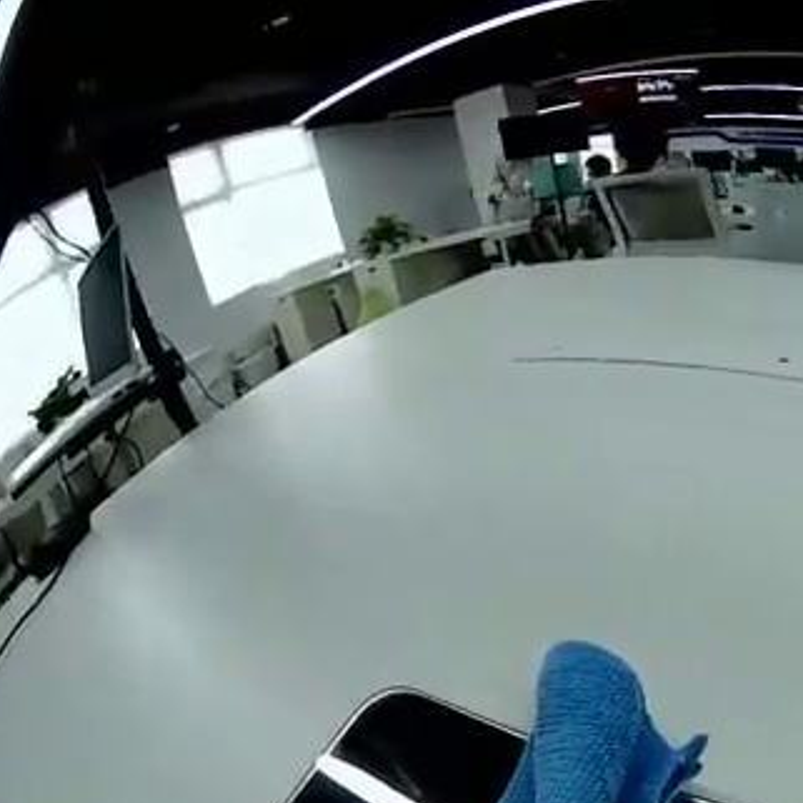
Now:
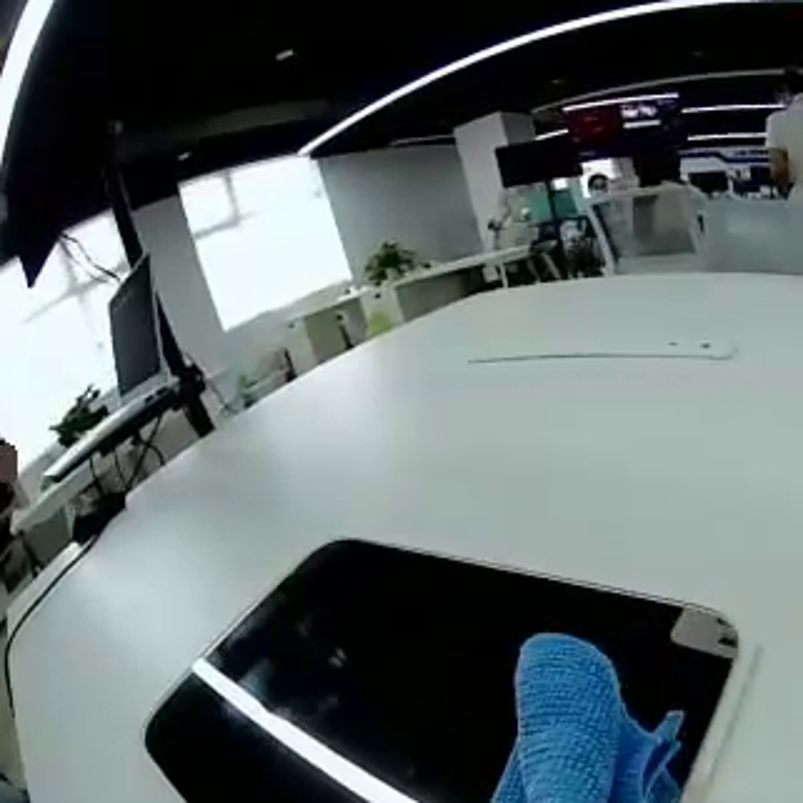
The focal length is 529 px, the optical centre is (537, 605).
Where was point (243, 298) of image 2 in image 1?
[232, 273]
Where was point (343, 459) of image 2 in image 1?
[357, 513]
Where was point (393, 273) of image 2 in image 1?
[388, 247]
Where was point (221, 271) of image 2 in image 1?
[209, 245]
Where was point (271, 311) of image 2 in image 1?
[261, 285]
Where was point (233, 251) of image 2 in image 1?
[223, 224]
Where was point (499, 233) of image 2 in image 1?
[499, 207]
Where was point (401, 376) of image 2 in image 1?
[420, 376]
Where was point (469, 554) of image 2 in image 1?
hidden
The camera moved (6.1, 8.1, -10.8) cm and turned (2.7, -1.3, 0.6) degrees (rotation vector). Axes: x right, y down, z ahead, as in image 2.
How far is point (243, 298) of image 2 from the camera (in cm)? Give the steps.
Same point in image 1: (232, 273)
Lens distortion: too large to triangulate
Estimated depth ≈ 376.7 cm
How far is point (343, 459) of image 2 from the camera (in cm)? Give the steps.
Same point in image 1: (357, 513)
Lens distortion: too large to triangulate
Estimated depth ≈ 39.5 cm
